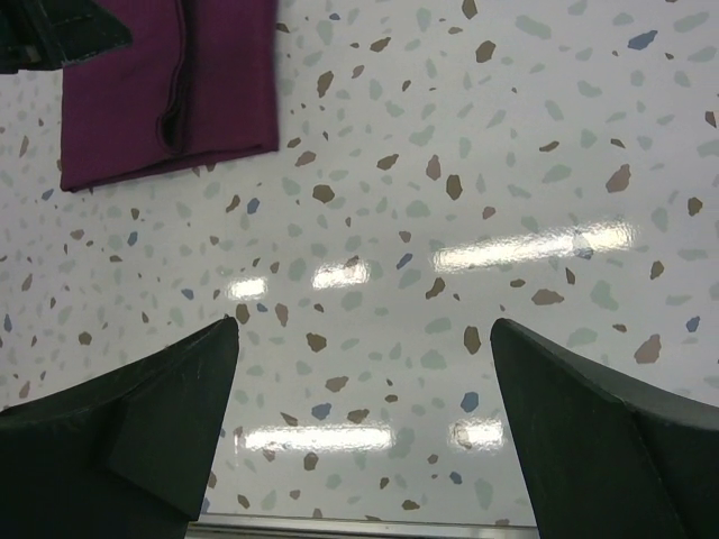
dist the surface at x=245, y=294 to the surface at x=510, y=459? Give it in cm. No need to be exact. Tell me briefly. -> Around 26 cm, point to point.
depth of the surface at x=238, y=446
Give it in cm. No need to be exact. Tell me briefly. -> 39 cm, roughly.
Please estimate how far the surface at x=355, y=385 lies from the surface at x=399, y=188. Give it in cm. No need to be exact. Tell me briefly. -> About 16 cm, straight-line.
